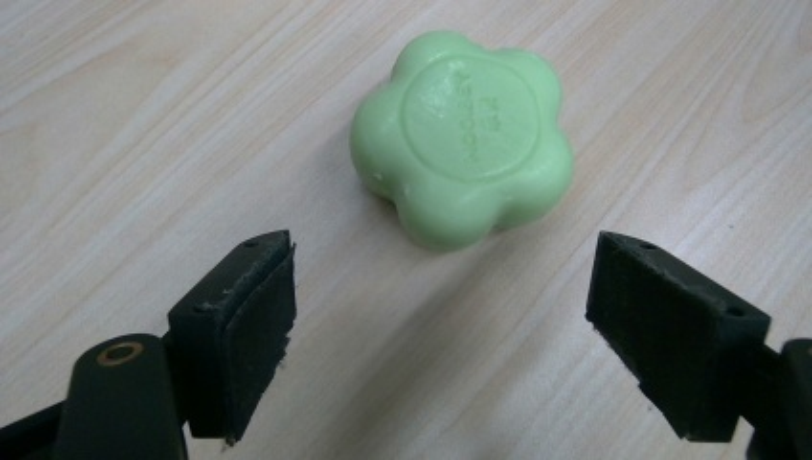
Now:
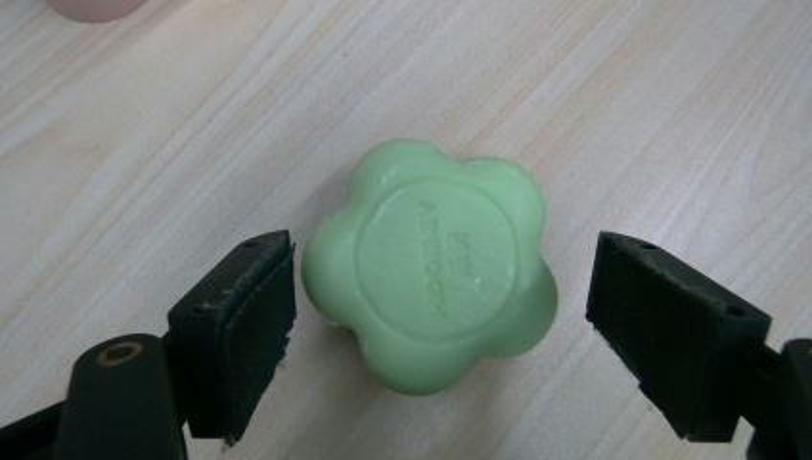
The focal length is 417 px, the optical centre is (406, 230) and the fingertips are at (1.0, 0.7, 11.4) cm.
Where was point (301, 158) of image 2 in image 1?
[345, 74]
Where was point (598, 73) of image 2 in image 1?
[605, 16]
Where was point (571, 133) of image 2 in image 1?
[582, 62]
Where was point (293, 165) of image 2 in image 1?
[338, 80]
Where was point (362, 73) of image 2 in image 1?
[401, 8]
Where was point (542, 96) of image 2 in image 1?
[556, 33]
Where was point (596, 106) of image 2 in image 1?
[604, 42]
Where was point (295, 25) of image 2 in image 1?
out of view
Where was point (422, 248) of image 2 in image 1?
[458, 108]
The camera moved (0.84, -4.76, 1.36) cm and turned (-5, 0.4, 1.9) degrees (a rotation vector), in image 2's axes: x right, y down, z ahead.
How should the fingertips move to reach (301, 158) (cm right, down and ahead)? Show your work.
Same point in image 1: (345, 74)
Lens distortion: small
Corrected for the turn = (345, 74) rotated by (5, -0.4, -1.9) degrees = (334, 33)
Parallax in y = 33 − 158 = -125 px
Pixels from centre = 33 − 230 = -197 px
Depth = (focal length × move down − pixels from centre × move ahead) / parallax = (417 × (-4.76) − (-197) × 1.36) / (-125) = (-1984.92 − (-267.92)) / (-125) = -1717 / (-125) = 13.7 cm
Right of the camera = (x − centre x) × depth / focal length = (301 − 406) × 13.7 / 417 = -3.4 cm
Down from the camera = (y − centre y) × depth / focal length = (158 − 230) × 13.7 / 417 = -2.4 cm
Offset = (right, down, depth) − fingertips = (-3.4, -2.4, 13.7) − (1.0, 0.7, 11.4) = (-4.4, -3.1, 2.3) cm
Would the fingertips close on that exact spot? no
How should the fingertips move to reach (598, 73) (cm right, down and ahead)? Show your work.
Same point in image 1: (605, 16)
Lens distortion: small
Corrected for the turn = (605, 16) rotated by (5, -0.4, -1.9) degrees = (603, -38)
Parallax in y = -38 − 73 = -111 px
Pixels from centre = -38 − 230 = -268 px
Depth = (focal length × move down − pixels from centre × move ahead) / parallax = (417 × (-4.76) − (-268) × 1.36) / (-111) = (-1984.92 − (-364.48)) / (-111) = -1620.44 / (-111) = 14.6 cm
Right of the camera = (x − centre x) × depth / focal length = (598 − 406) × 14.6 / 417 = 6.7 cm
Down from the camera = (y − centre y) × depth / focal length = (73 − 230) × 14.6 / 417 = -5.5 cm
Offset = (right, down, depth) − fingertips = (6.7, -5.5, 14.6) − (1.0, 0.7, 11.4) = (5.7, -6.2, 3.2) cm
Would the fingertips close on that exact spot? no
